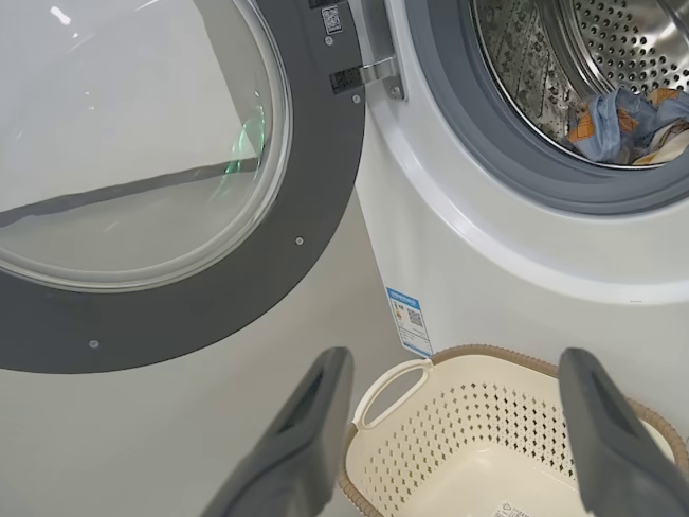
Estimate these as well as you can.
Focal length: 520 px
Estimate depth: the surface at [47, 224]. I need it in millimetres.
432
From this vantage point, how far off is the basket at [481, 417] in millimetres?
571
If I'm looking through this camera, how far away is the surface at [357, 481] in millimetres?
478
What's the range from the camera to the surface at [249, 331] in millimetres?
935
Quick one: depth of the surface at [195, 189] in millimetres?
469
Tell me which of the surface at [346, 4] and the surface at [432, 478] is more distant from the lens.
surface at [432, 478]
